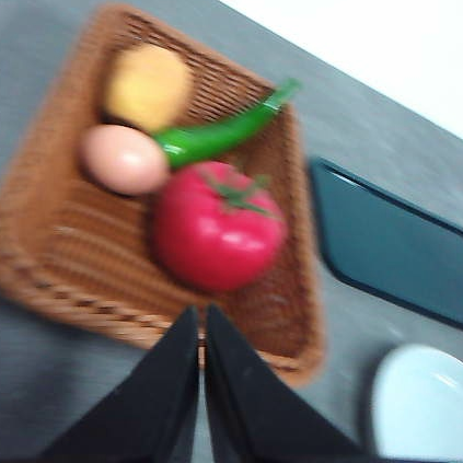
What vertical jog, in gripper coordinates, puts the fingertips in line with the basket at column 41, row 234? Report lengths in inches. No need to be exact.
Shift 2 inches down.
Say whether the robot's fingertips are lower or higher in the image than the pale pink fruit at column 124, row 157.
In the image, the robot's fingertips appear lower than the pale pink fruit at column 124, row 157.
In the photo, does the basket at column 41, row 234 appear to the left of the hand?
yes
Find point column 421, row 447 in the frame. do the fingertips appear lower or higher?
The fingertips are higher in the frame.
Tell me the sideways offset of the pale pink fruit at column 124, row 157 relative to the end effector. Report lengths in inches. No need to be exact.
Maybe 2 inches left.
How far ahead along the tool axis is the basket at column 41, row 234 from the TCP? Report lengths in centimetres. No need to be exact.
Approx. 16 centimetres.
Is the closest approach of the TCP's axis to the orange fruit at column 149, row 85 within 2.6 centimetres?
no
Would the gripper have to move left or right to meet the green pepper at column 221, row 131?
Right, no doubt.
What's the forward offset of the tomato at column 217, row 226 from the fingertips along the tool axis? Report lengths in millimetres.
It's 160 millimetres.
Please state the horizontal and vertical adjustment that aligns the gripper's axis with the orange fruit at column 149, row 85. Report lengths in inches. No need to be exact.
It's 2 inches left and 1 inch up.
